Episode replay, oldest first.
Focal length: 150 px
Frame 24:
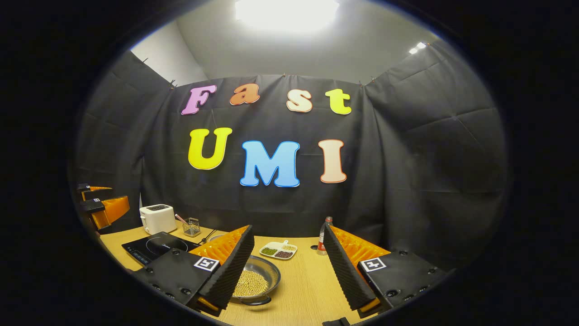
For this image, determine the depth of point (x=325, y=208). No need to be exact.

It's roughly 84 cm from the lens.

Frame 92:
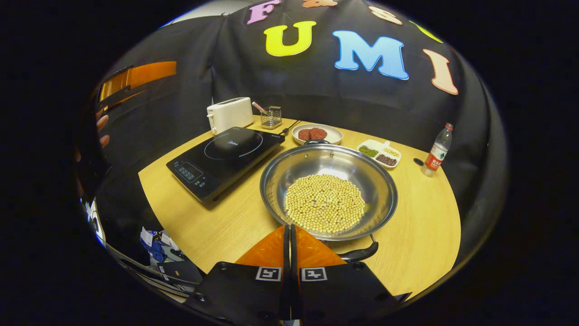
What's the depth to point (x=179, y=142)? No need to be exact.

I'd say 95 cm.

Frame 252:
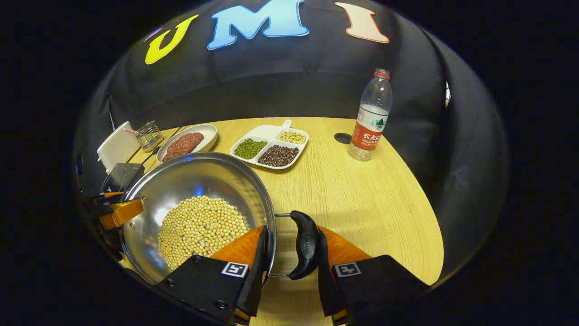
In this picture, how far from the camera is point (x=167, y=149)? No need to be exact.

Estimated at 34 cm.

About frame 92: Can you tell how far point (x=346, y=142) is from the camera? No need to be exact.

It's 57 cm away.

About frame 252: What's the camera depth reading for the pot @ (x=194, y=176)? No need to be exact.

22 cm, roughly.

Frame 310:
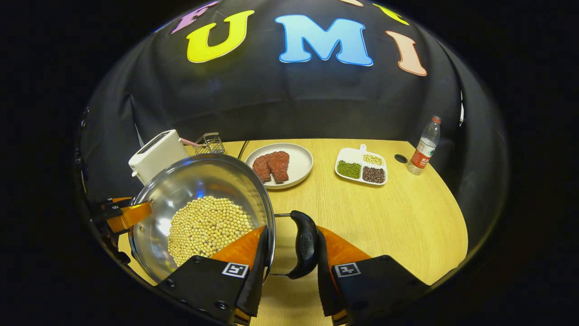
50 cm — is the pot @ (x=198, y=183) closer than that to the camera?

Yes.

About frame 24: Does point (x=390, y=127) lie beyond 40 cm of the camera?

Yes.

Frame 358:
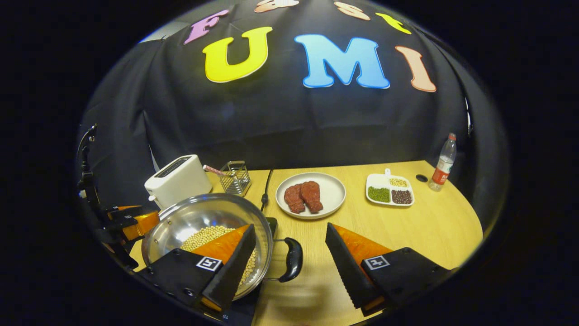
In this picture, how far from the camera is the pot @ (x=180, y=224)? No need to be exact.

24 cm from the camera.

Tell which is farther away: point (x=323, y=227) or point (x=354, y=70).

Point (x=354, y=70), I'd say.

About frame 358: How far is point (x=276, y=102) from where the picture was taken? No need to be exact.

51 cm from the camera.

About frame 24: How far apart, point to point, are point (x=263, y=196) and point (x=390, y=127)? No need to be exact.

That's roughly 91 cm.

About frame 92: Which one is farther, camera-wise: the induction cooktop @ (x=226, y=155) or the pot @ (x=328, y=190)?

The induction cooktop, by depth.

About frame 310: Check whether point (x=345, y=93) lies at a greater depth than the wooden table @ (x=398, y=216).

Yes.

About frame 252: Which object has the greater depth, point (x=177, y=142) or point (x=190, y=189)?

Point (x=177, y=142) is further.

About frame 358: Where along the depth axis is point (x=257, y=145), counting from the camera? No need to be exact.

Depth: 60 cm.

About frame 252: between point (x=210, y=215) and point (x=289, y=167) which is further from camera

My answer is point (x=289, y=167).

